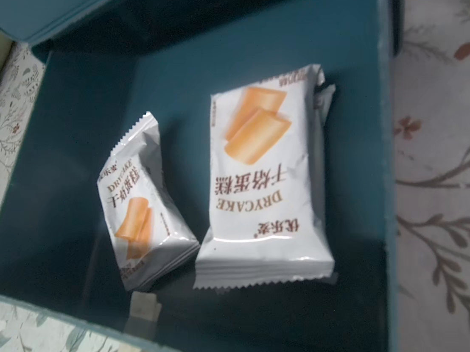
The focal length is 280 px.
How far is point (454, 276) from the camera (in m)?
0.101
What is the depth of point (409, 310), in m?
0.104
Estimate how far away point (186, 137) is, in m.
0.177
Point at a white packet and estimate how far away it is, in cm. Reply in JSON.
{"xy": [155, 243], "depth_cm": 14.2}
